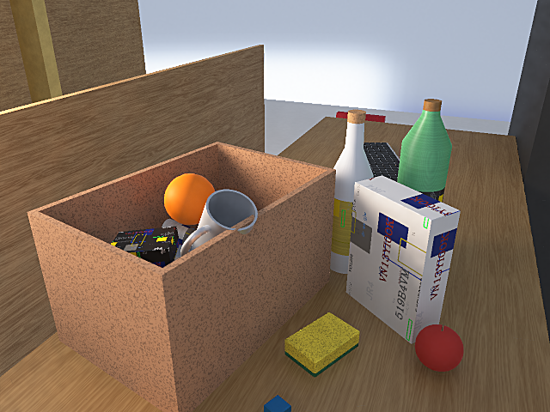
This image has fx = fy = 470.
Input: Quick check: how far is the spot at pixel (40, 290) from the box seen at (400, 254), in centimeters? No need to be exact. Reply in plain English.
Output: The distance from the spot at pixel (40, 290) to the box seen at (400, 254) is 81 cm.
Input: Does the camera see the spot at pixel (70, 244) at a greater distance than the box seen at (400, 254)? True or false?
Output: false
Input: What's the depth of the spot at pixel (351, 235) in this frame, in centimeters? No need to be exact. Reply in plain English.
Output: Along the camera's viewing axis, the spot at pixel (351, 235) is 78 cm out.
